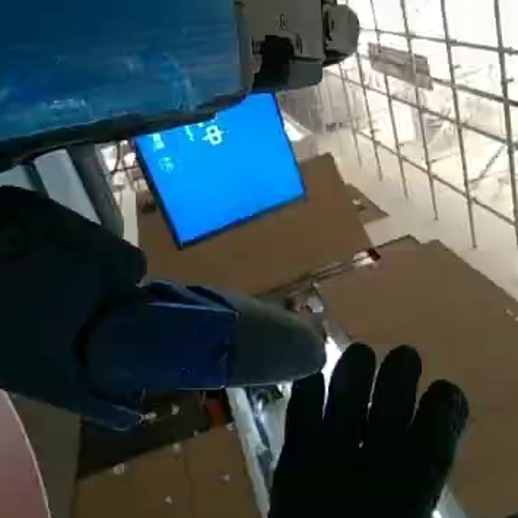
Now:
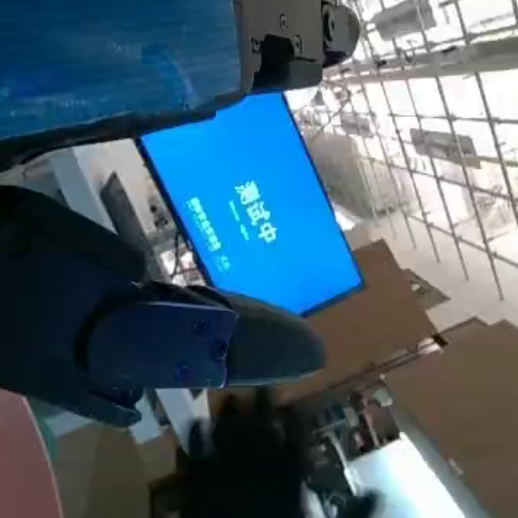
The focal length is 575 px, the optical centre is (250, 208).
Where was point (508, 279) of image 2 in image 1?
[444, 200]
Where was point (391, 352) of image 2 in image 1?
[327, 263]
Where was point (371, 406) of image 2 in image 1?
[303, 312]
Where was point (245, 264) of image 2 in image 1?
[189, 167]
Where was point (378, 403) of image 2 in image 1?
[310, 309]
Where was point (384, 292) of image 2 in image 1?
[326, 206]
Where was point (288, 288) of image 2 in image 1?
[230, 193]
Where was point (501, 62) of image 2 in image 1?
out of view
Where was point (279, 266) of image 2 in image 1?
[223, 171]
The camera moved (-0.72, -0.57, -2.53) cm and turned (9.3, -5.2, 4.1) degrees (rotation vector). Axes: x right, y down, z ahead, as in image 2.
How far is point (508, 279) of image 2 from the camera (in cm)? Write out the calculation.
Match in image 1: (444, 200)
Lens distortion: small
Without the rotation = (444, 200) rotated by (-9.3, 5.2, -4.1) degrees = (509, 279)
Shift in x = 509 - 508 = 1 px, too small to triangulate
Depth: about 442.8 cm
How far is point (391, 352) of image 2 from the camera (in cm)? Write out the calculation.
Match in image 1: (327, 263)
Lens distortion: small
Without the rotation = (327, 263) rotated by (-9.3, 5.2, -4.1) degrees = (391, 353)
Shift in y = 353 - 352 = 1 px, too small to triangulate
Depth: about 382.6 cm
